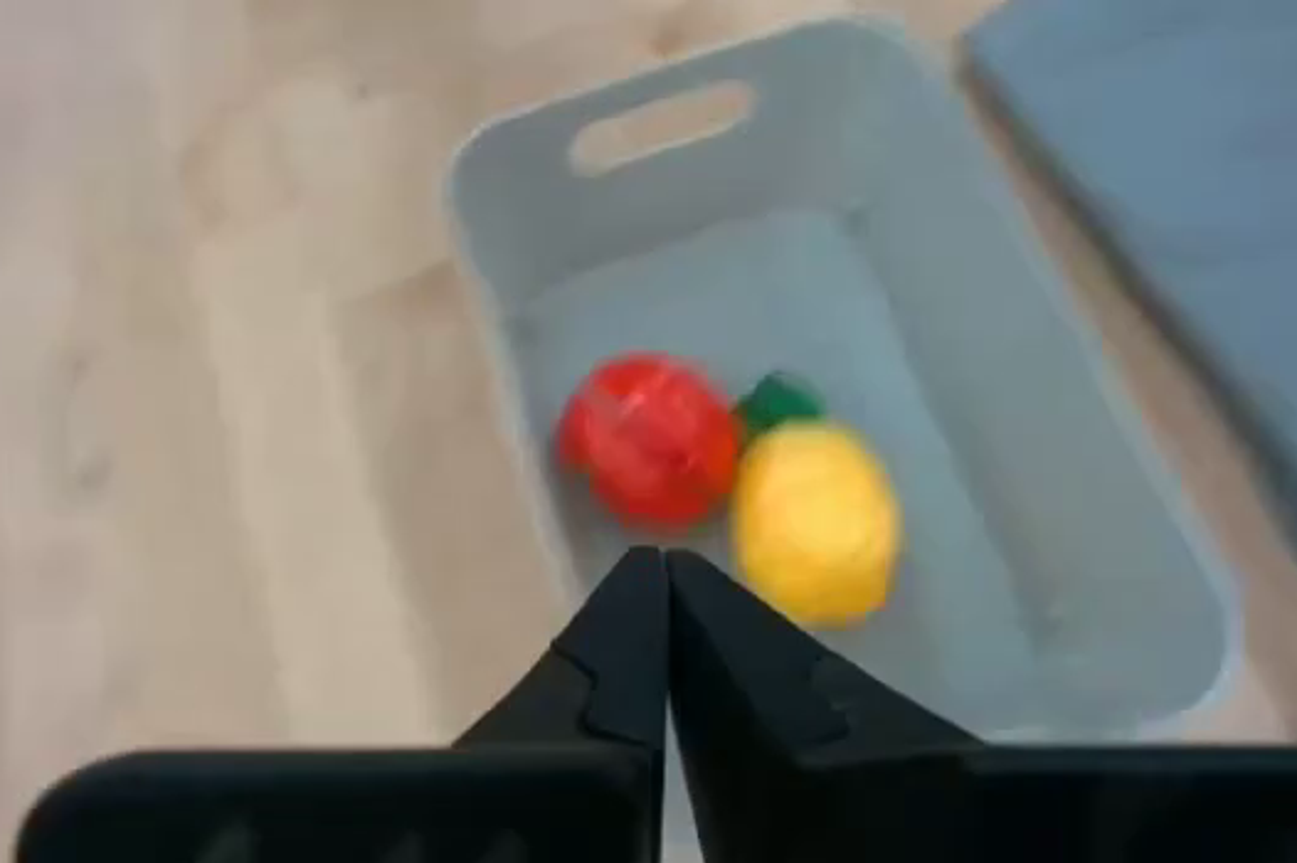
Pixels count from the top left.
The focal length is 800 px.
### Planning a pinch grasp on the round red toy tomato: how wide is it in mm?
52 mm

